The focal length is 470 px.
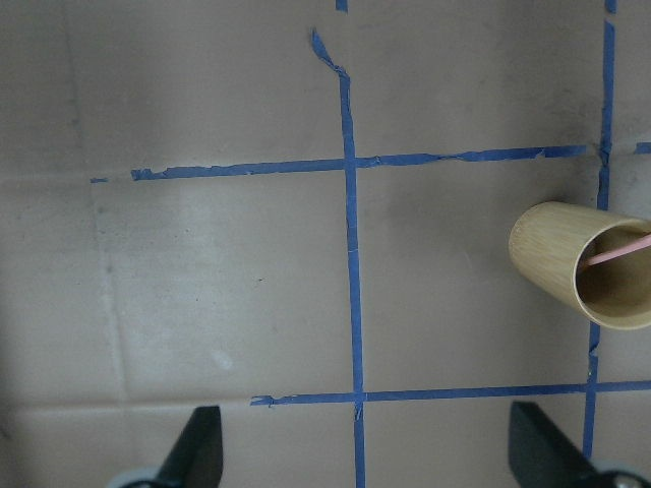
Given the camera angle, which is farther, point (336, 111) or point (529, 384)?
point (529, 384)

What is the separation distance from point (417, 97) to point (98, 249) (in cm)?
34.4

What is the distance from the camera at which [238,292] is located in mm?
473

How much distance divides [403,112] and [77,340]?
0.40m

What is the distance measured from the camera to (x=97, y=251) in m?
0.47

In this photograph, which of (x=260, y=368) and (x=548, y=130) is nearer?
(x=548, y=130)

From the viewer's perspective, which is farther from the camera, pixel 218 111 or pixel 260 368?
pixel 260 368

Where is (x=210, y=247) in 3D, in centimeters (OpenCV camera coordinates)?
(-12.0, 0.7, 46.5)

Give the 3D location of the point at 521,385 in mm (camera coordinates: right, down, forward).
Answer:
(196, 150, 484)

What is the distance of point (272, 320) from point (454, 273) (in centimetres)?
18.8

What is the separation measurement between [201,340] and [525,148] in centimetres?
36.9

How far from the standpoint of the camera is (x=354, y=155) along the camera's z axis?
0.45 meters

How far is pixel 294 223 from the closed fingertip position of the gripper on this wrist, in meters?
0.31

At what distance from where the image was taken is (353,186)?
451 mm

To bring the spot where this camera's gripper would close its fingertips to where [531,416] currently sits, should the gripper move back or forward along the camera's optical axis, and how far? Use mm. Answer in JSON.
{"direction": "back", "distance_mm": 27}

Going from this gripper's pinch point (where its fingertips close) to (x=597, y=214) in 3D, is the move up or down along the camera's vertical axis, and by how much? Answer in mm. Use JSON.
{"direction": "up", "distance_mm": 80}

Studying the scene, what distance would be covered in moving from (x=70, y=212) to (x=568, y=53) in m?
0.49

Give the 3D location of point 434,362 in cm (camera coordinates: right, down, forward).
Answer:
(10.6, 12.5, 48.1)

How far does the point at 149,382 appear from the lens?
1.618 ft

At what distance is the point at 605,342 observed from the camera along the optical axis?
0.47 meters

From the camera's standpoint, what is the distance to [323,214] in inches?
17.97

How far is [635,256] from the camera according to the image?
379 millimetres

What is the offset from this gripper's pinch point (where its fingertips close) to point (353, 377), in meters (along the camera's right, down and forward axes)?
(0.012, 0.082, 0.327)

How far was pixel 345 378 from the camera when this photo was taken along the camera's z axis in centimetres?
48.7

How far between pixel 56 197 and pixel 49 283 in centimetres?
8.8
